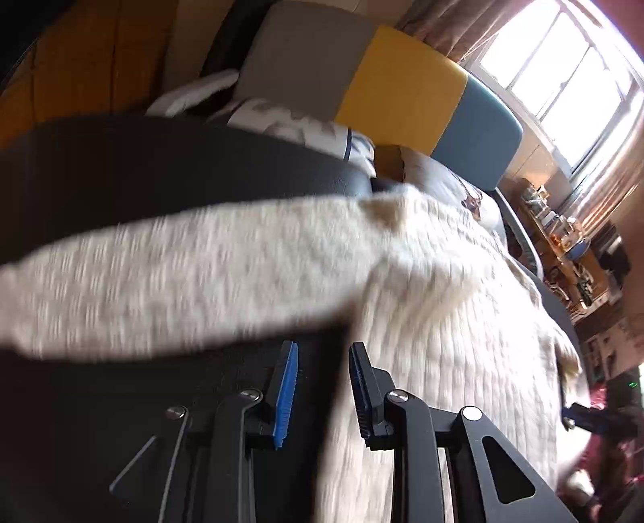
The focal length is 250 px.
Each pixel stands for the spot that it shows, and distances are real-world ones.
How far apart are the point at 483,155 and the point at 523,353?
2.857 ft

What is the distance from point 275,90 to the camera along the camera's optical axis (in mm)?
641

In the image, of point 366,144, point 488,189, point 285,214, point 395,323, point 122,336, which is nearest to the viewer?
point 122,336

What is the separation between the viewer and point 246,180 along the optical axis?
0.26 m

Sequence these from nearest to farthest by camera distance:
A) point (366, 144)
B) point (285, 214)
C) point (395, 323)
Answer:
point (395, 323) → point (285, 214) → point (366, 144)

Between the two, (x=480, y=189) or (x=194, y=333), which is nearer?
(x=194, y=333)

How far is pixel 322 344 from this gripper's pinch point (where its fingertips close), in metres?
0.05

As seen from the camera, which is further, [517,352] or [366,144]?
[366,144]

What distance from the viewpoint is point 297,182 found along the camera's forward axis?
0.28 metres

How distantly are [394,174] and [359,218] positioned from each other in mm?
641

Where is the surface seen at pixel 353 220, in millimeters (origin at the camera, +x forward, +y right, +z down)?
(254, 35, -65)

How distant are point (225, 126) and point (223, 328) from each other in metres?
0.33

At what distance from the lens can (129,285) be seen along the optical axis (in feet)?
0.48

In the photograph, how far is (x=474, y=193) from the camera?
2.407 ft

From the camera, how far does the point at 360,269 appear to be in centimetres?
21.7

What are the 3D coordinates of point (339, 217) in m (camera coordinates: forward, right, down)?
(0.251, 0.019, -0.067)

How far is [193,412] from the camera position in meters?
0.07

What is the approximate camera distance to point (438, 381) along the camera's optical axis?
0.18m

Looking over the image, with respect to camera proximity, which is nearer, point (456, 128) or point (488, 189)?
point (456, 128)

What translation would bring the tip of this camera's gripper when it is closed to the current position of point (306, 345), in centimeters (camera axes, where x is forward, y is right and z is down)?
(4.4, -1.1, 1.1)

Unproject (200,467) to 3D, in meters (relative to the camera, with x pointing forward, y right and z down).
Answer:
(0.046, -0.033, 0.050)

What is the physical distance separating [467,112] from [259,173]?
887 millimetres

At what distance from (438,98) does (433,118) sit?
8.7cm

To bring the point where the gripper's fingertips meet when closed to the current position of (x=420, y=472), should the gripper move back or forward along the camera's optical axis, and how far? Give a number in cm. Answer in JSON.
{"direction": "back", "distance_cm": 8.6}

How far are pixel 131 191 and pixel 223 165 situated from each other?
116 millimetres

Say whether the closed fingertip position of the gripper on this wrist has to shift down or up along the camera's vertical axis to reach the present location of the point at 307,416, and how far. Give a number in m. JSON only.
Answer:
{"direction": "down", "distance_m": 0.054}

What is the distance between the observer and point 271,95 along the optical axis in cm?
65.2
